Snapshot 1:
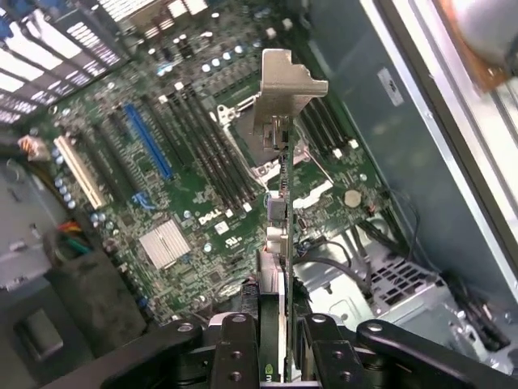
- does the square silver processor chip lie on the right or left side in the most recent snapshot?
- Left.
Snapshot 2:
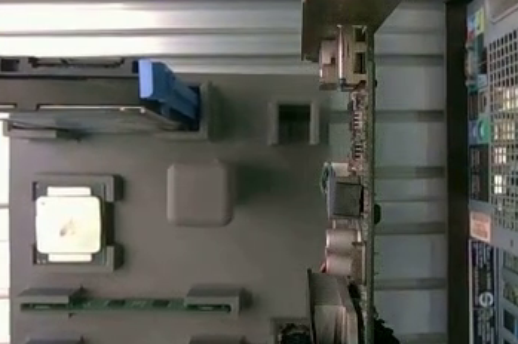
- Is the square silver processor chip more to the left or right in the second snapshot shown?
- Left.
